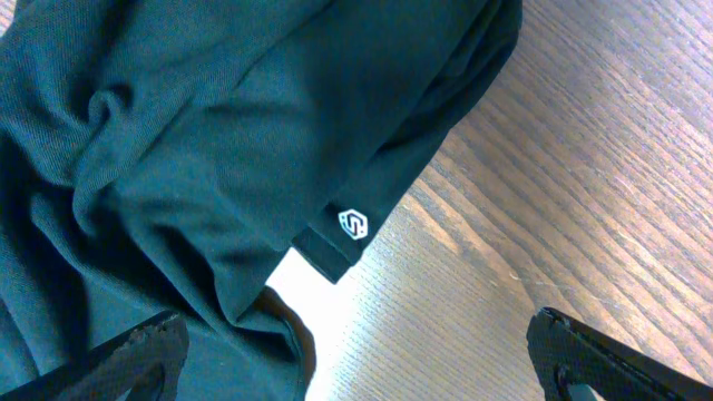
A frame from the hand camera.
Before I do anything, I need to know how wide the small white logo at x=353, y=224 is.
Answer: Just about 1.7 cm.
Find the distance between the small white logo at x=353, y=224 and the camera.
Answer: 20.5 cm.
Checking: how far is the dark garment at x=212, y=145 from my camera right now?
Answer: The dark garment at x=212, y=145 sits about 18.0 cm away.
